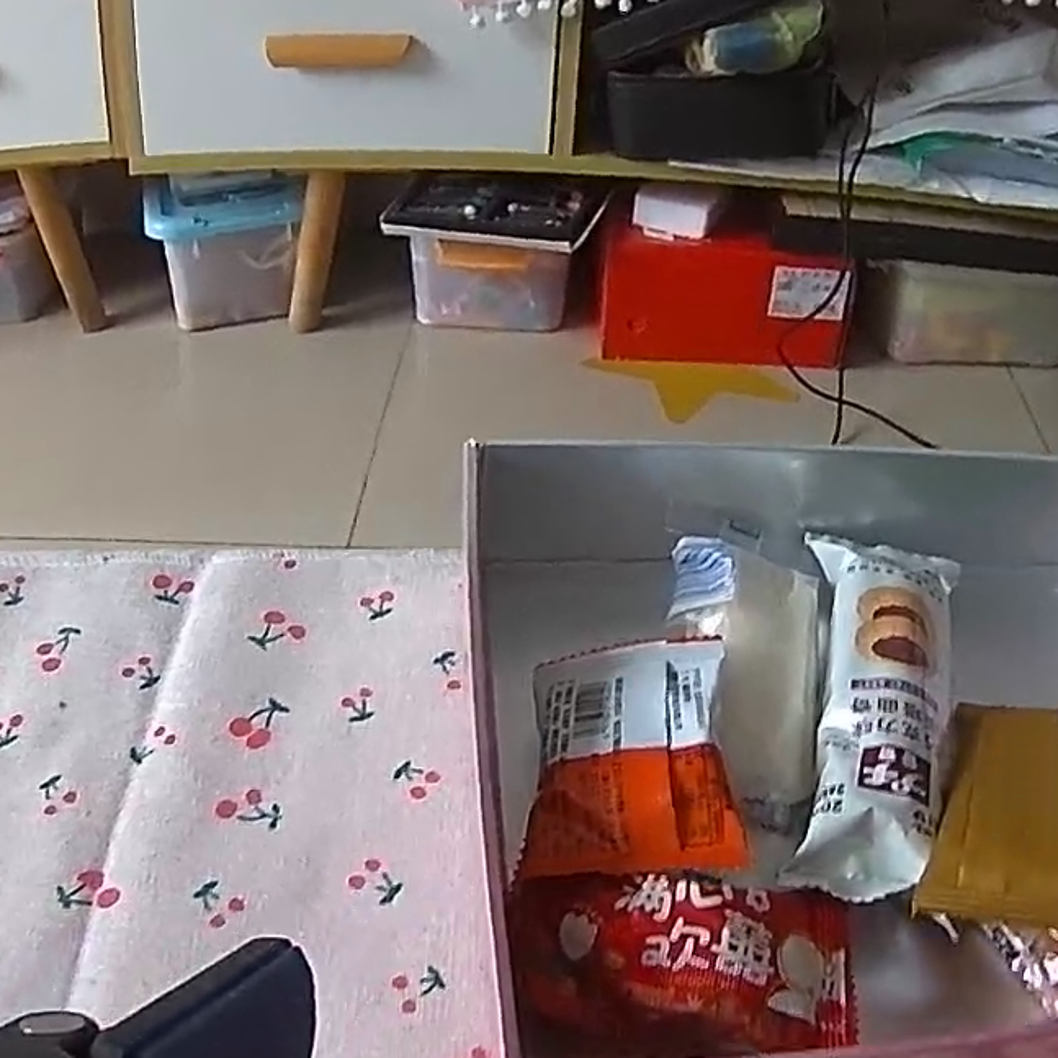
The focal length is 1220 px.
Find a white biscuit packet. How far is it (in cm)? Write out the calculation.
Position in the image: (885, 730)
Opposite edges: (819, 716), (949, 725)
Size in pixels = sqrt((949 - 819)**2 + (725 - 716)**2) = 130 px
Real size ~ 3.4 cm
Distance from the camera = focal length * real size / size in pixels = 1220 * 3.4 / 130 = 31.9 cm
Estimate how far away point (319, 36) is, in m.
0.854
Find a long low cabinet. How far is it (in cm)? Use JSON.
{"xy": [321, 43], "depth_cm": 85.5}
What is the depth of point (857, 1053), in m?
0.217
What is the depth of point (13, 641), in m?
0.326
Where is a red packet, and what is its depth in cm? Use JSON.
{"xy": [681, 968], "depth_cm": 24.6}
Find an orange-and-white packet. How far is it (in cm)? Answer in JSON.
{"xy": [640, 764], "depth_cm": 27.6}
